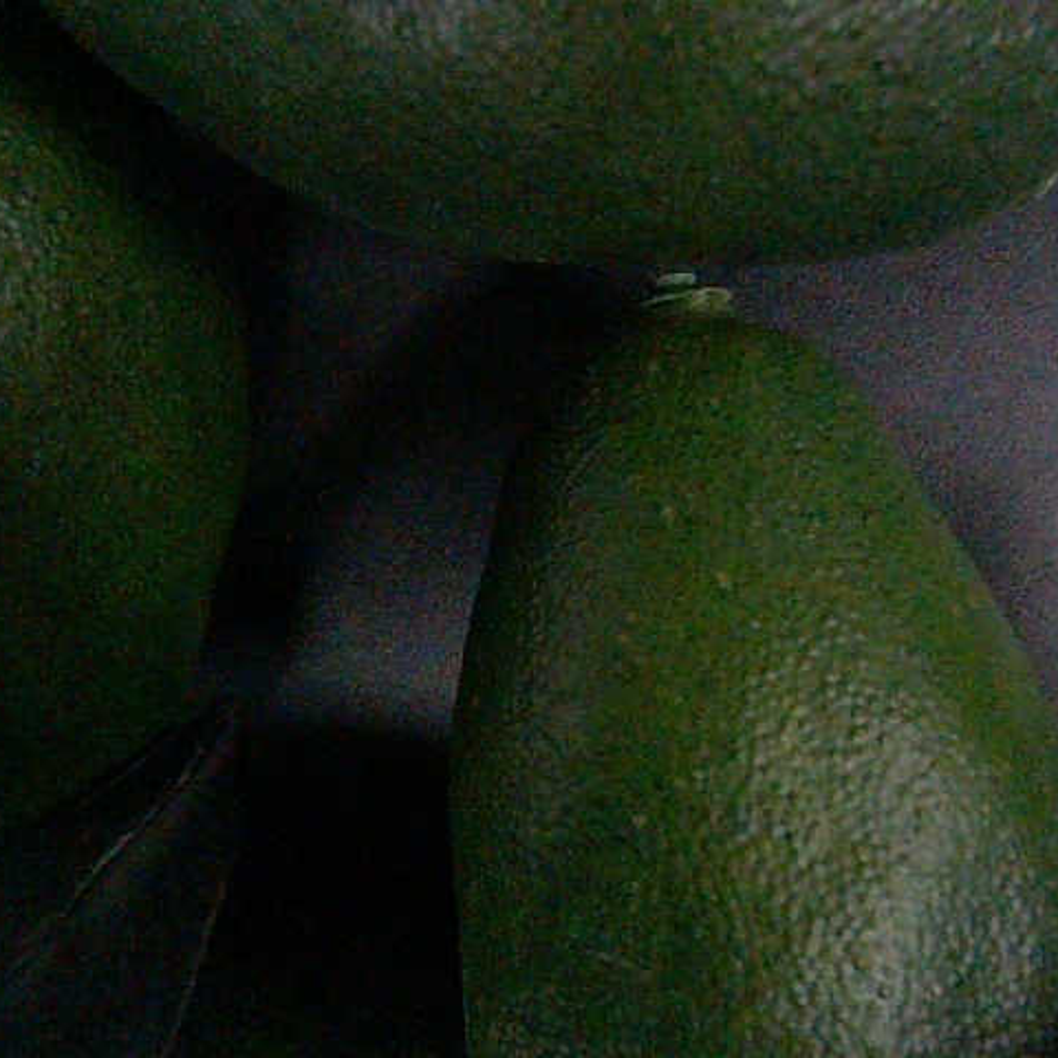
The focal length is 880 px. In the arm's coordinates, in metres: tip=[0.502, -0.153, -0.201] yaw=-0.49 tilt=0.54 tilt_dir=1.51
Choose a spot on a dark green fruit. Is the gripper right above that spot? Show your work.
Dark green fruit: at (770, 805)
Where the gripper would land: (603, 736)
Offset right in the image ≈ 0.018 m
Offset up in the image ≈ 0.006 m (measured in the arm's xy plane; from this camera angle, the point appears below the landing spot)
Image right, in the arm's axes = (cos(yaw), sin(yaw)) = (cos(-0.49), sin(-0.49)) = (0.882, -0.471)
Image up, in the arm's axes = (-sin(yaw), cos(yaw)) = (0.471, 0.882)
Move = offset right × image right + offset up × image up = 0.018 × (0.882, -0.471) + 0.006 × (0.471, 0.882) = (0.019, -0.003) m
Target = tip + move = (0.502, -0.153) + (0.019, -0.003) = (0.521, -0.156) m
Length of the move = √(0.019² + (-0.003)²) = 0.019 m
Lined up (within 0.02 m)? 0.019 < 0.02, so yes
